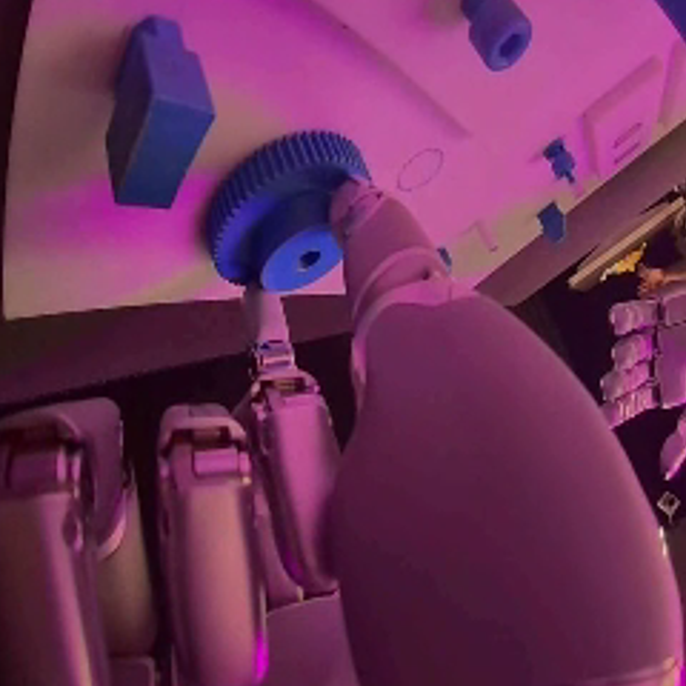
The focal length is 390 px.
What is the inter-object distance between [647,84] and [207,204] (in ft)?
0.730

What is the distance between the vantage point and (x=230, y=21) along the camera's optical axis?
70 mm

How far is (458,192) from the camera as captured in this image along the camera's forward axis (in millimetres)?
194

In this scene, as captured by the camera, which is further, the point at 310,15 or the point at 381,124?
the point at 381,124

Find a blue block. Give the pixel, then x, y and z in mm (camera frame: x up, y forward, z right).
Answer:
[161,110], at (30, 54, -29)

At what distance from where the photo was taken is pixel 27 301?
0.105 meters

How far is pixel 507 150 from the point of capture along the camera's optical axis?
171 millimetres

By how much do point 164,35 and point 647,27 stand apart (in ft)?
0.625

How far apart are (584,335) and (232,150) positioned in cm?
259.5

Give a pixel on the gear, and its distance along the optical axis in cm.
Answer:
[287,210], 11.5 cm

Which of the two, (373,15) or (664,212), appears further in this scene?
(664,212)

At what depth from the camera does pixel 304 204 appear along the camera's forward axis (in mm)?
115

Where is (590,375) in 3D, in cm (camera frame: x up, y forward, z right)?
(-15.5, 215.8, 158.2)

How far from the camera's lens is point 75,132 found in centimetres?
7.2

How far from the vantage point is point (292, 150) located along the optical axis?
0.354ft

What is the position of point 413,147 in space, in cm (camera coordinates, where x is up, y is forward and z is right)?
(6.1, 14.2, 2.7)

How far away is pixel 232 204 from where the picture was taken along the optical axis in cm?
10.8

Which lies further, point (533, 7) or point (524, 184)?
point (524, 184)

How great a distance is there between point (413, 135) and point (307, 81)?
54 millimetres
